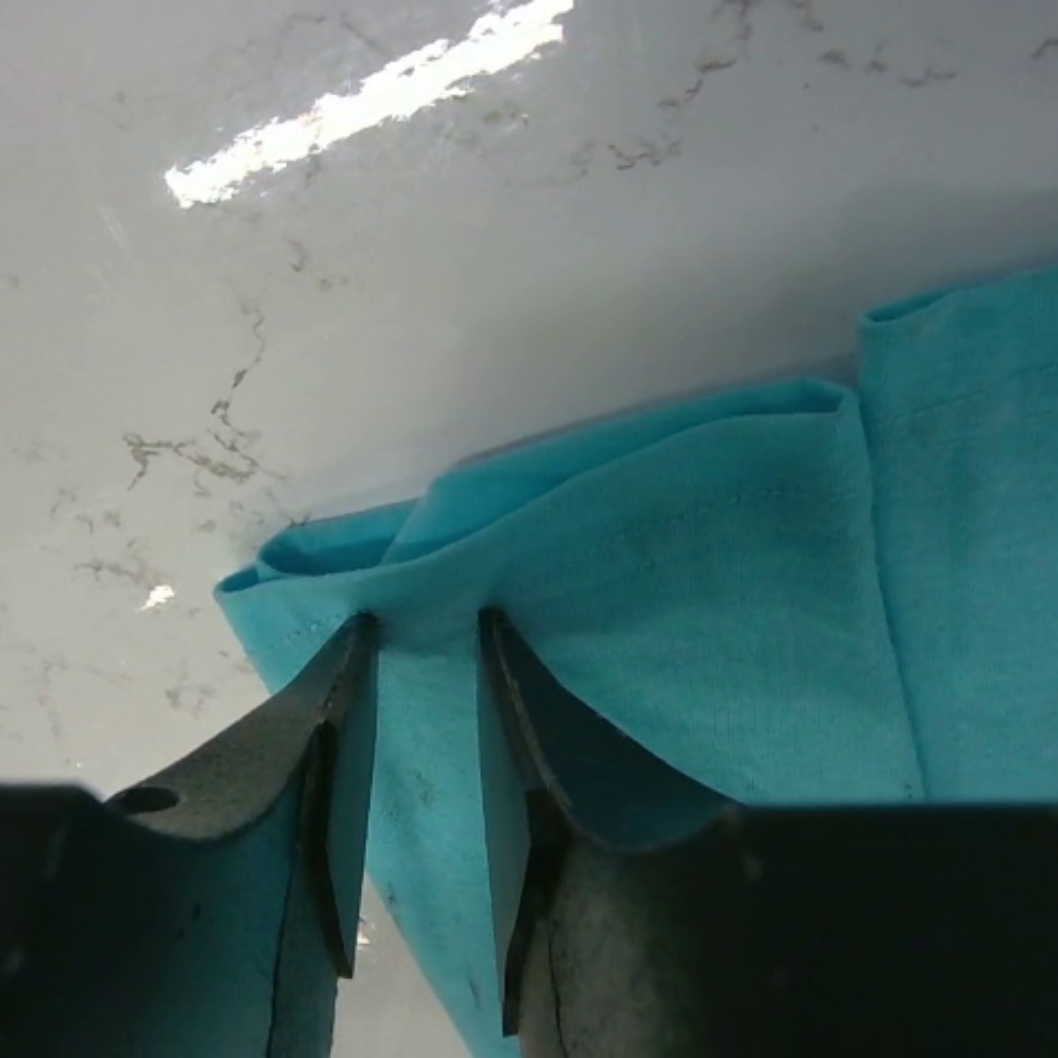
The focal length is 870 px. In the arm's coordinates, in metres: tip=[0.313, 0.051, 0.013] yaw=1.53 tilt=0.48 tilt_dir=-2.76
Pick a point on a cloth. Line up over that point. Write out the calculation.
Cloth: pixel (783, 583)
Going straight down, the gripper lands at: (424, 633)
Offset right in the picture ≈ 0.057 m
Offset up in the picture ≈ 0.017 m
Picture right, in the arm's axes = (cos(yaw), sin(yaw)) = (cos(1.53), sin(1.53)) = (0.041, 0.999)
Picture up, in the arm's axes = (-sin(yaw), cos(yaw)) = (-0.999, 0.041)
Move = offset right × picture right + offset up × picture up = 0.057 × (0.041, 0.999) + 0.017 × (-0.999, 0.041) = (-0.015, 0.058) m
Target = tip + move = (0.313, 0.051) + (-0.015, 0.058) = (0.298, 0.109) m
Distance to move = √((-0.015)² + 0.058²) = 0.060 m
Lined up to begin with (within 0.02 m)? 0.060 ≥ 0.02, so no
